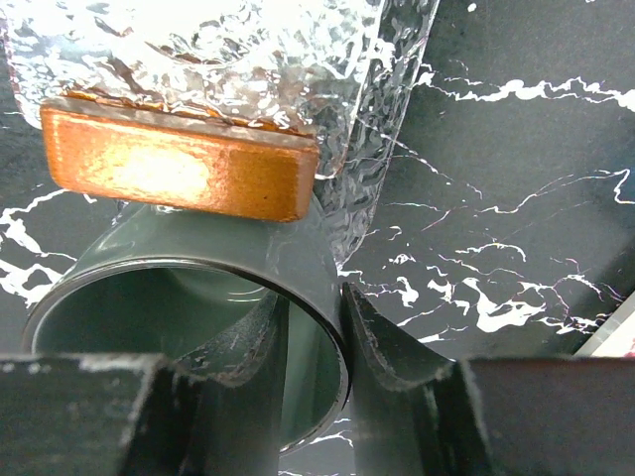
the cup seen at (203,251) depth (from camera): 0.093 metres
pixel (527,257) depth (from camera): 0.207 metres
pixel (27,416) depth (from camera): 0.031 metres
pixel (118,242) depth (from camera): 0.094 metres
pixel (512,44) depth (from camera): 0.150 metres
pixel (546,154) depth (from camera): 0.175 metres
